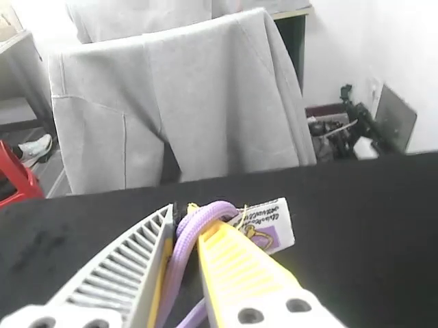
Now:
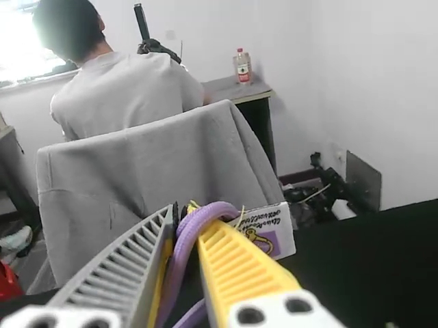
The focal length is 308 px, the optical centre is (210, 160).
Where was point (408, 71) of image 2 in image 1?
out of view
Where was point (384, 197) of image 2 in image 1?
[414, 138]
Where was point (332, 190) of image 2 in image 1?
[358, 127]
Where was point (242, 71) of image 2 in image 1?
out of view
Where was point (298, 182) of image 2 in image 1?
[322, 115]
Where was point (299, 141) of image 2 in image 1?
[332, 70]
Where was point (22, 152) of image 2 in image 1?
[40, 59]
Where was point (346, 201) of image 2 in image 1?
[371, 140]
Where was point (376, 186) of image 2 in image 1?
[407, 126]
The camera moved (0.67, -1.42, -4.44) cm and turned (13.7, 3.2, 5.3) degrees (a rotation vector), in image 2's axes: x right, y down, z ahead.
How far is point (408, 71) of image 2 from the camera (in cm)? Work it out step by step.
Same point in image 1: out of view, so can't triangulate
Depth by eye ≈ 107.4 cm
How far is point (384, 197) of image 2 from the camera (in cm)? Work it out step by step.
Same point in image 1: (414, 138)
Lens distortion: small
With the camera's turn undone = (414, 138) rotated by (-13.7, -3.2, -5.3) degrees = (391, 194)
Parallax in x = 391 − 384 = 7 px, too small to triangulate
Depth by eye ≈ 145.0 cm
